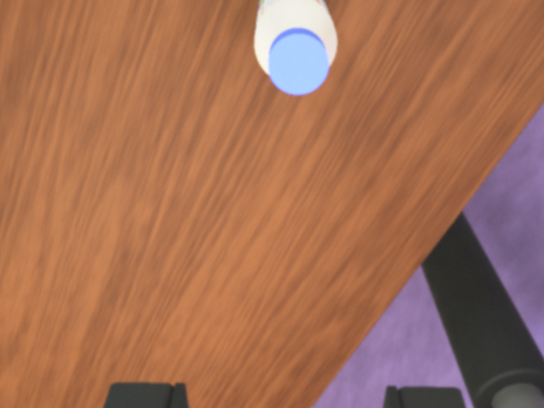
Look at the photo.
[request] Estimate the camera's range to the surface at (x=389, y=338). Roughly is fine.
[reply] 1.10 m.
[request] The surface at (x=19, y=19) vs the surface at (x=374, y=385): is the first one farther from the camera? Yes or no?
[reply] No.
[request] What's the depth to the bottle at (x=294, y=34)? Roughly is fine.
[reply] 0.26 m.
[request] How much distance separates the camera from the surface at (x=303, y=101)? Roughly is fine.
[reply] 0.41 m.
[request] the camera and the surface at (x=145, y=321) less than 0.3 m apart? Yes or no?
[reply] No.
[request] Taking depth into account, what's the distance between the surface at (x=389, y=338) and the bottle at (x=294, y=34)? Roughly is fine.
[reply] 0.94 m.
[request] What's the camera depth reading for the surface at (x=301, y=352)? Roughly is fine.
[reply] 0.54 m.
